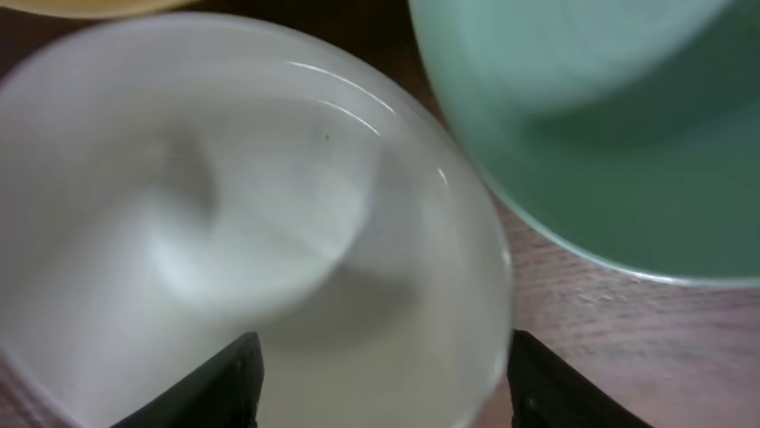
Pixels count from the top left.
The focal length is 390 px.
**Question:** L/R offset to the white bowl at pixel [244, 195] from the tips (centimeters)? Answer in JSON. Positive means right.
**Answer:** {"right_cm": -4.2}

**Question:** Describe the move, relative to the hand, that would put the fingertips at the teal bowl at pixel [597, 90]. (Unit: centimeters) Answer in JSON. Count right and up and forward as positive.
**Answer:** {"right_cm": 5.9, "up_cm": 5.8, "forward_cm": 3.5}

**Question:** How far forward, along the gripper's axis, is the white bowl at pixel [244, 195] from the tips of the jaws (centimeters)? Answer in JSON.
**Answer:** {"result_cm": 4.0}

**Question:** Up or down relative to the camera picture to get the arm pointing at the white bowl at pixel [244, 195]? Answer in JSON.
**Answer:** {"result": "up"}

